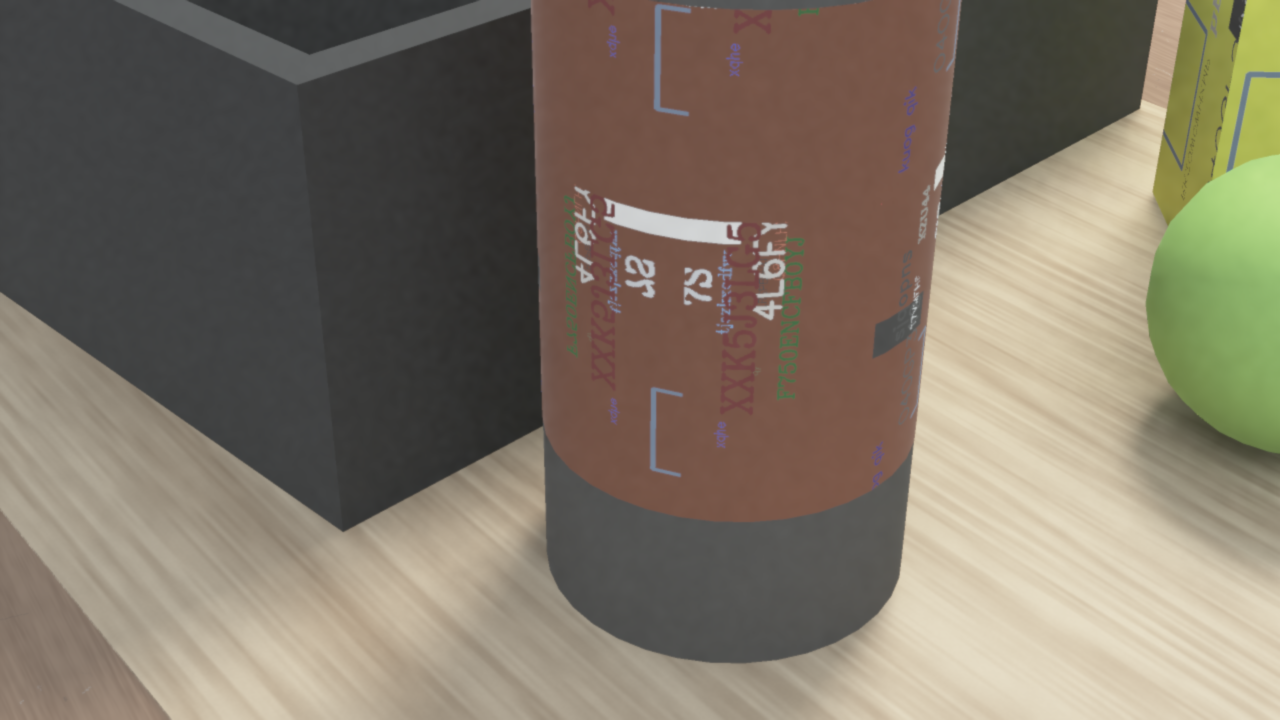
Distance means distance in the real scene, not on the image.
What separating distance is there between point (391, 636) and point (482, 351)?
0.082m

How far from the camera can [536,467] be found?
0.462 metres

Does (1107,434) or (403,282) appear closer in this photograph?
(403,282)

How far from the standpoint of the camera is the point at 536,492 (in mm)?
452

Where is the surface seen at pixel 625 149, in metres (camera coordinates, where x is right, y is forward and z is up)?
(-0.003, 0.338, 0.041)

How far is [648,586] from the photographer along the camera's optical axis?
0.390 m

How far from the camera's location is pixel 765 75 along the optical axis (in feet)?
1.056

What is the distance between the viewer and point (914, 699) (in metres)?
0.386

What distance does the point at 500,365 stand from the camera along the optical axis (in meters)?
0.457

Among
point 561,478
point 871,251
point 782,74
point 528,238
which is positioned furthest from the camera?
point 528,238

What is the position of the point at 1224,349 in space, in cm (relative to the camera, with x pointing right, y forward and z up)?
(14.7, 43.7, 0.3)

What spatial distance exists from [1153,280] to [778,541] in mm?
148

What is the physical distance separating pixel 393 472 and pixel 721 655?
101 millimetres

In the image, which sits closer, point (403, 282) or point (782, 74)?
point (782, 74)

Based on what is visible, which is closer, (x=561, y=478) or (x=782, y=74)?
(x=782, y=74)

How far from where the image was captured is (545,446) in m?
0.409

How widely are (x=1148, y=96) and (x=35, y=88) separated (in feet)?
1.381

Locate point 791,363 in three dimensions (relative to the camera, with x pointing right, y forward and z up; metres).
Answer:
(0.031, 0.355, -0.001)

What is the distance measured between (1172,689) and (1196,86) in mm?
236

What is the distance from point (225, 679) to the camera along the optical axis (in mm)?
391

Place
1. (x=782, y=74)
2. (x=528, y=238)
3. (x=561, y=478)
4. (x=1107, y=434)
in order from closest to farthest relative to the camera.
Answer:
(x=782, y=74) → (x=561, y=478) → (x=528, y=238) → (x=1107, y=434)

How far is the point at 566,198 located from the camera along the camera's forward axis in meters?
0.356

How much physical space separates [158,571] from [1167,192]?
35.2cm
